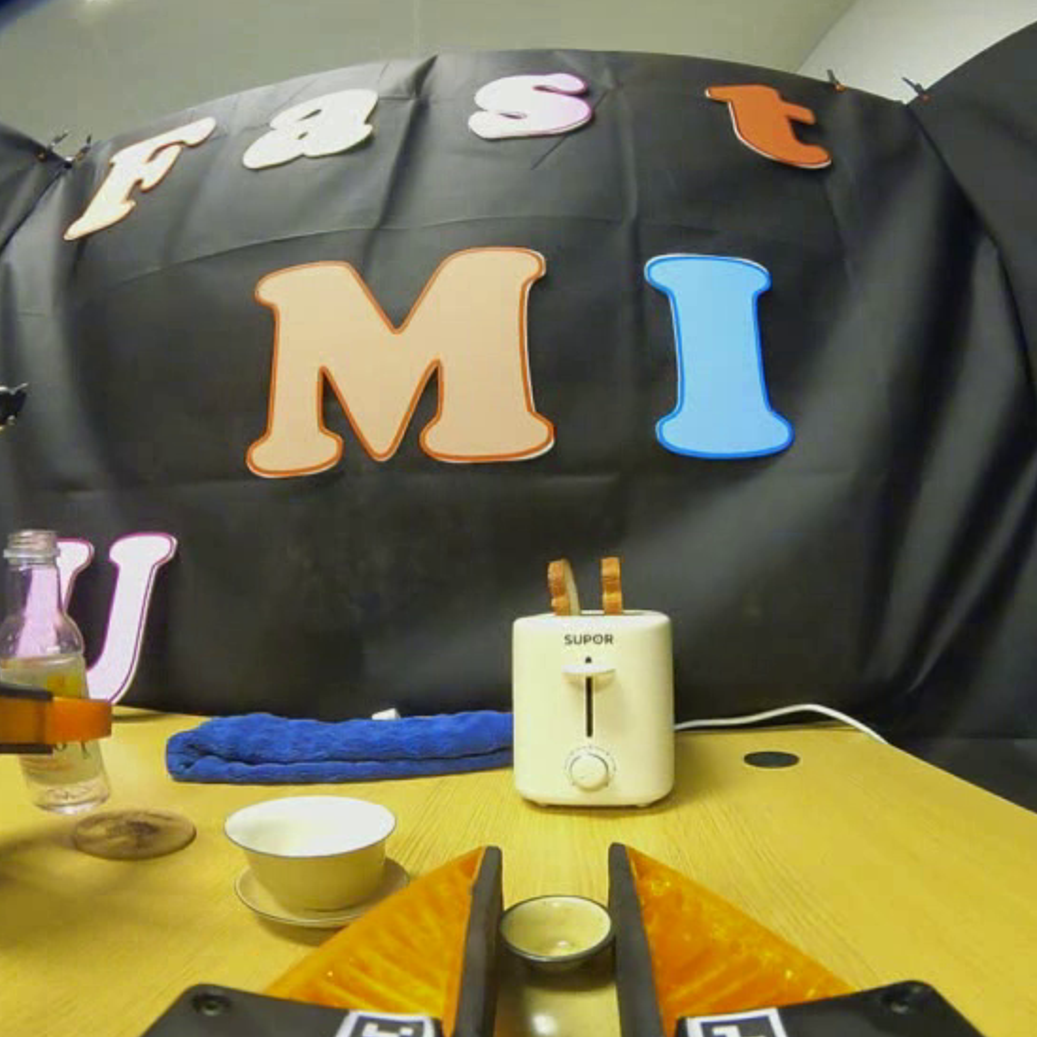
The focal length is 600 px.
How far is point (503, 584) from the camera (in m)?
0.726
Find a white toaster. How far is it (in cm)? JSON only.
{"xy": [590, 660], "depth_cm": 44.9}
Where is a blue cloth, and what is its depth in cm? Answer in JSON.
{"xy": [246, 750], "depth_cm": 50.6}
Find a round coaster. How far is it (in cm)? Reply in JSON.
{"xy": [129, 835], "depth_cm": 31.6}
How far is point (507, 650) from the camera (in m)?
0.733
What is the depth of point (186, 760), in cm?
47.9
